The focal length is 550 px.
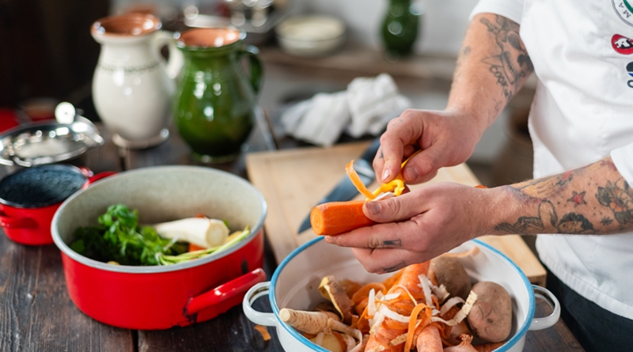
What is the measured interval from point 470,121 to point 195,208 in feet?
1.93

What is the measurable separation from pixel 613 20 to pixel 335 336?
68 cm

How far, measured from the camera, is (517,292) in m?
0.85

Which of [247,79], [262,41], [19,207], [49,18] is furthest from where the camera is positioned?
[262,41]

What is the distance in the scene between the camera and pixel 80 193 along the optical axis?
3.46 ft

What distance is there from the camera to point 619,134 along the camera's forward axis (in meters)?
0.92

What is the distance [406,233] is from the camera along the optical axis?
2.49ft

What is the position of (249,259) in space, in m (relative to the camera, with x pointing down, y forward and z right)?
(0.15, 0.97, -0.12)

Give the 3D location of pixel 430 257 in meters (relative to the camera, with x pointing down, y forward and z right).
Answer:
(0.12, 0.79, 0.16)

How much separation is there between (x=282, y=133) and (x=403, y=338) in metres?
1.00

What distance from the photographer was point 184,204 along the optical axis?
1.17 m

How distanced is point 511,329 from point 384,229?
0.90 ft

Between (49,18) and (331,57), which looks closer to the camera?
(49,18)

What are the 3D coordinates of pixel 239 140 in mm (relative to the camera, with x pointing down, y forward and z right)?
(-95, 1472, -206)

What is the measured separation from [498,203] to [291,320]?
1.12 feet

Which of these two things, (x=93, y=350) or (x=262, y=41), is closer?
(x=93, y=350)

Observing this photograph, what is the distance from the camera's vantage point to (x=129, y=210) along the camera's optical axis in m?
1.09

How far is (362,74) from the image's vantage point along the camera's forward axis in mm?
3016

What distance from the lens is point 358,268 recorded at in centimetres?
98

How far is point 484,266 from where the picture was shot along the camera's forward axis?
3.02ft

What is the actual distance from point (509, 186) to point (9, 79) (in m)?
2.36

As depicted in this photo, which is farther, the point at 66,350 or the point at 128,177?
the point at 128,177

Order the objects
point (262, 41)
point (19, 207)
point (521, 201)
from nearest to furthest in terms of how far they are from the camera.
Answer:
point (521, 201) → point (19, 207) → point (262, 41)
